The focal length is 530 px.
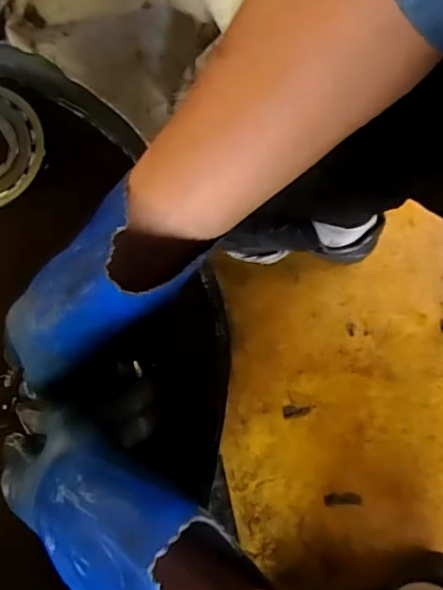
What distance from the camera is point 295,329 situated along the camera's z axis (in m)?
0.793

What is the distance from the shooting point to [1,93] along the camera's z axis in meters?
0.457

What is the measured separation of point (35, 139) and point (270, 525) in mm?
565

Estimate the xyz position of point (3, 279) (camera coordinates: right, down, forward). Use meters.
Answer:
(-0.185, -0.014, 0.439)

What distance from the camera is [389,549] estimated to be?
2.388 feet

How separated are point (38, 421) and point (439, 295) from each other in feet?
2.122

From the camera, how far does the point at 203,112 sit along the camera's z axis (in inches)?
10.52

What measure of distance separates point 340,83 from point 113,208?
131 millimetres

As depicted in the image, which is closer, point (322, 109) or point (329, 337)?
point (322, 109)

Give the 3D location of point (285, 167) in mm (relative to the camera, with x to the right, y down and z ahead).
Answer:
(34, -70, 293)

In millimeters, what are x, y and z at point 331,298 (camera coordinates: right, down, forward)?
(164, 6, 814)

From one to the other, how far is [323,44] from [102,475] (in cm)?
23.3

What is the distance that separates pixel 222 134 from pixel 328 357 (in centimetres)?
56.5

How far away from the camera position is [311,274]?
0.813m

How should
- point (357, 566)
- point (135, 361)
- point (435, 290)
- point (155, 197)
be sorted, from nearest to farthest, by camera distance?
point (155, 197) < point (135, 361) < point (357, 566) < point (435, 290)

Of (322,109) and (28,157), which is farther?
(28,157)

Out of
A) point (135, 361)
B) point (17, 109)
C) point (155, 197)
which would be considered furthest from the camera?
point (17, 109)

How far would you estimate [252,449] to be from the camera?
74.0cm

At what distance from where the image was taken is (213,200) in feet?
0.955

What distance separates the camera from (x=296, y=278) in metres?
0.810

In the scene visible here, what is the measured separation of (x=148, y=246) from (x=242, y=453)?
0.509 meters

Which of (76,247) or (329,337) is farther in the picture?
(329,337)

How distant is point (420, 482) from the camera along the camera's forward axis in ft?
2.482
